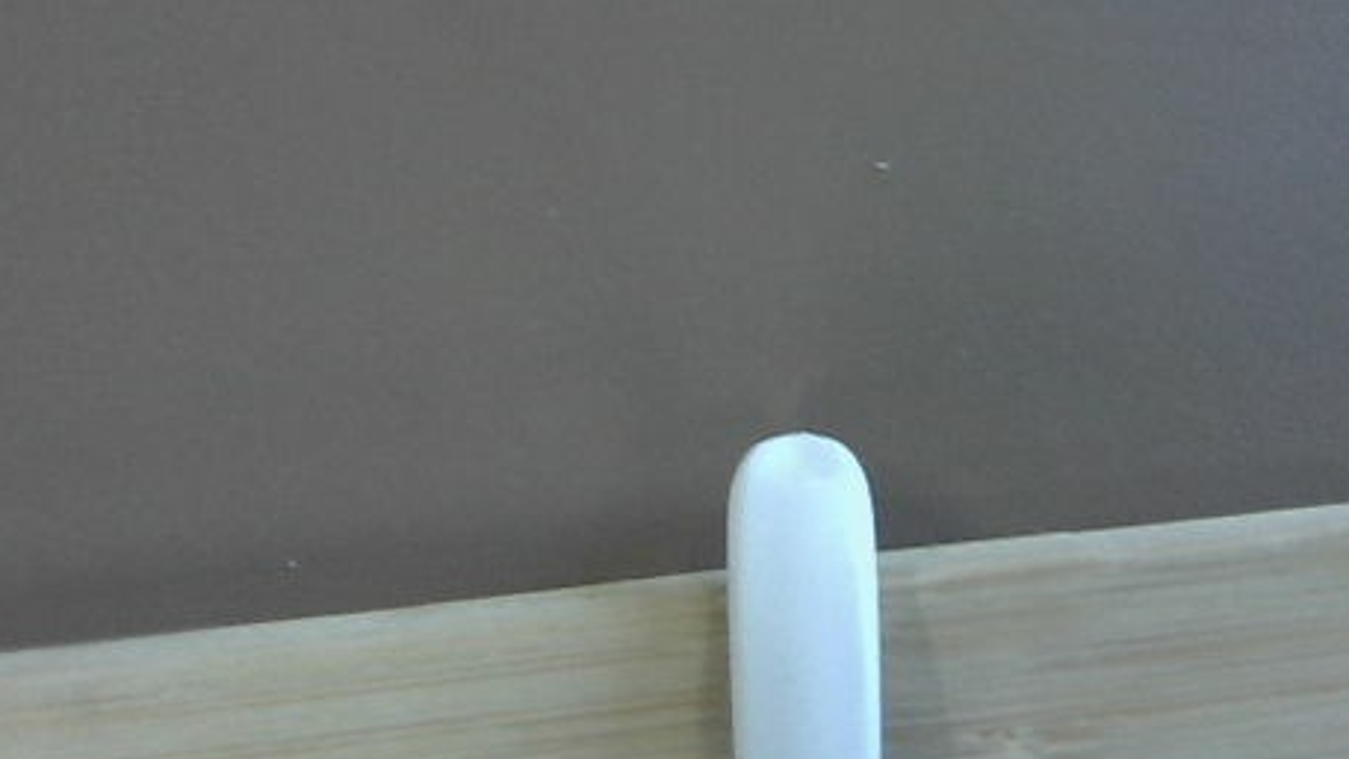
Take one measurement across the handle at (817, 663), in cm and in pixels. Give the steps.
Actual span ~ 1.7 cm
Edge pixels: (730, 663), (881, 663)
Span in pixels = 881 - 730 = 151 px
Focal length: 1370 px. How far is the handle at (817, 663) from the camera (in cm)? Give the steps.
Distance = focal length * actual span / span in pixels = 1370 * 1.7 / 151 = 15.4 cm
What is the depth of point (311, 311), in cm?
18.2
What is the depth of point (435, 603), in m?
0.177
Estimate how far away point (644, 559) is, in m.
0.178
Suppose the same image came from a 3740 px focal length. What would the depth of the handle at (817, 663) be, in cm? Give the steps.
Distance = focal length * actual span / span in pixels = 3740 * 1.7 / 151 = 42.1 cm
